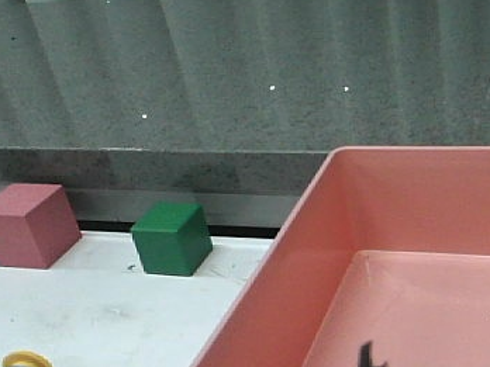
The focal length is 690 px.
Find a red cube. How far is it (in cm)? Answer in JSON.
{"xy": [28, 225], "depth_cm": 64.6}
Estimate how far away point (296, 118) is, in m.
0.668
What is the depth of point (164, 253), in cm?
62.3
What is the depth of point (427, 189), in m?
0.574
